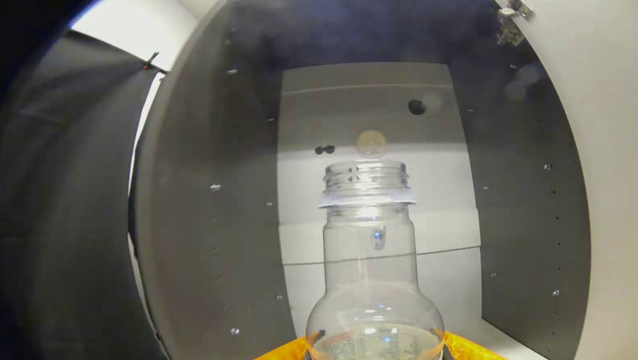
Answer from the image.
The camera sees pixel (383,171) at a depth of 94 millimetres.
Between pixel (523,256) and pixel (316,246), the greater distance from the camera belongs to pixel (316,246).
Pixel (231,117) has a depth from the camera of 291 millimetres.
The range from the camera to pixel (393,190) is 93 millimetres.
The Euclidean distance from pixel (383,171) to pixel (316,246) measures 326 millimetres.
